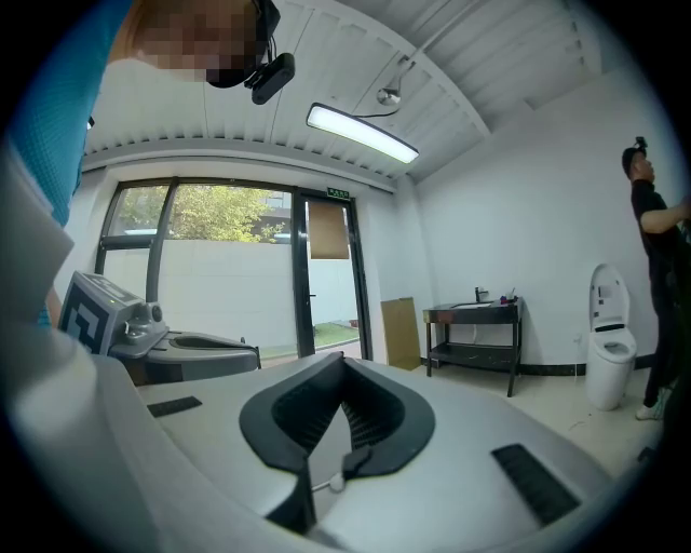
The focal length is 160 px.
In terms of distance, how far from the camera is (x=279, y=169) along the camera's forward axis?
171.2 cm

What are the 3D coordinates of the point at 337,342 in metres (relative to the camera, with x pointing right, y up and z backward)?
(-0.084, -0.940, -2.030)

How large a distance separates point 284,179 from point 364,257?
154.0 centimetres

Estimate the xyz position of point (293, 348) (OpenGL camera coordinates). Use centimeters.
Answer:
(-60.2, -91.8, -178.7)

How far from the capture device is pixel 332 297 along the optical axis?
2.107 meters

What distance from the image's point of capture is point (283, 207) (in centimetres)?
202.1

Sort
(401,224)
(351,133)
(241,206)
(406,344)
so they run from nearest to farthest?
(351,133), (241,206), (406,344), (401,224)

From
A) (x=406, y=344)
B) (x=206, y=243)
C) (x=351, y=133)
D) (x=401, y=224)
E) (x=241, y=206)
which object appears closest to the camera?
(x=351, y=133)

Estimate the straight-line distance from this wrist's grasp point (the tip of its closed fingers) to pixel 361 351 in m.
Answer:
2.351

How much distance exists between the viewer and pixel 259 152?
1.491 m

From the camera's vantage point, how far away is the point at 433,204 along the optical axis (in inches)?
83.61

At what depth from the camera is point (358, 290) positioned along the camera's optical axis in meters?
2.294

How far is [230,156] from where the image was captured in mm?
1403

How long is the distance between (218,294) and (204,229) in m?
0.779

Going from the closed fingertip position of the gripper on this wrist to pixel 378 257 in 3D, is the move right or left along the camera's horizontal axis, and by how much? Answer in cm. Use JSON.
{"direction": "right", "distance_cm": 46.9}

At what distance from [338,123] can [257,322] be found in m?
2.109

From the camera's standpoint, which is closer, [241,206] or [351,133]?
[351,133]

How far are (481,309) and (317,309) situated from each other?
175.8 cm

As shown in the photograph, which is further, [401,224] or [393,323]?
[401,224]

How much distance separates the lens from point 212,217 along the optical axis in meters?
1.582

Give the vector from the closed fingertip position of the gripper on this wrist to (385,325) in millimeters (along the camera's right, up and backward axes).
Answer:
(536, -632, -1848)

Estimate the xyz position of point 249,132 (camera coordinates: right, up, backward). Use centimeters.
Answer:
(-105.4, 156.0, -134.5)

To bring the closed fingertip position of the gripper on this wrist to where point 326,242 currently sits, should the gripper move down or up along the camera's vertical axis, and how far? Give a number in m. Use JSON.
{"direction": "up", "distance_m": 0.447}

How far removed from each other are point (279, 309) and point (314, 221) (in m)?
1.240

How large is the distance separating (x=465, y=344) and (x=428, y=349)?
506 millimetres

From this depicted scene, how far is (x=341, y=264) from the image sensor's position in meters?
2.263

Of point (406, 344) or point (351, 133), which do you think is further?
point (406, 344)
